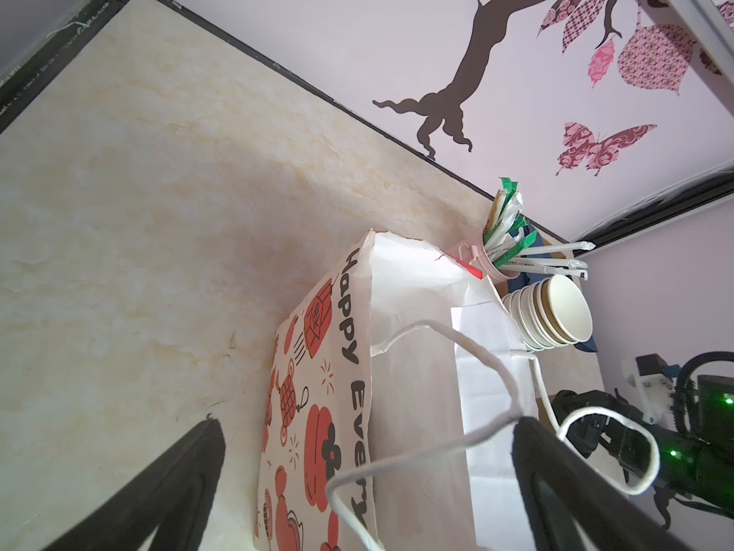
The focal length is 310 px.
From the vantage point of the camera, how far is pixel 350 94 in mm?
625

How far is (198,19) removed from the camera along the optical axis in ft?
1.65

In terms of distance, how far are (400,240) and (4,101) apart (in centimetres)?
49.6

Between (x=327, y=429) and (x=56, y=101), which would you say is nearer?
(x=327, y=429)

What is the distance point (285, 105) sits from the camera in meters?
0.53

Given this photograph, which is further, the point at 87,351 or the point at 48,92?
the point at 48,92

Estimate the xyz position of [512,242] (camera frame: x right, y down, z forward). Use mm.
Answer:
(200, -43, 427)

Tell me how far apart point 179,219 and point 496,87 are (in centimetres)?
60.5

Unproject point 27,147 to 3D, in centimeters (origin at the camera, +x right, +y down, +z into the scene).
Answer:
(-37.0, -13.0, 32.6)

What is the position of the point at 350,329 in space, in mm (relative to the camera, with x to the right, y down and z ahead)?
(-10, 29, 179)

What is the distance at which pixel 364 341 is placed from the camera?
166mm

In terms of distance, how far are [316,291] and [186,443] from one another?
0.17 m

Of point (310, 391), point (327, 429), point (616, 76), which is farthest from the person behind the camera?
point (616, 76)

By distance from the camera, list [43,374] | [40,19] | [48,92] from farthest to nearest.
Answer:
[40,19] → [48,92] → [43,374]

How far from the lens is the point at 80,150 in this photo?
1.151ft

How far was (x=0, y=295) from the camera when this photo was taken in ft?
0.92

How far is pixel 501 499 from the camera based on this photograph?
0.21 meters

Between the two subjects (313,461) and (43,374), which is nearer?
(313,461)

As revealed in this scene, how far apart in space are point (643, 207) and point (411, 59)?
0.74 metres

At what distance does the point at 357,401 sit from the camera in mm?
168

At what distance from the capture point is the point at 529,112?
2.089 ft

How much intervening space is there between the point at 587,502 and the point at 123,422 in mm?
374

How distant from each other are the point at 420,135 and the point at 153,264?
0.58 m
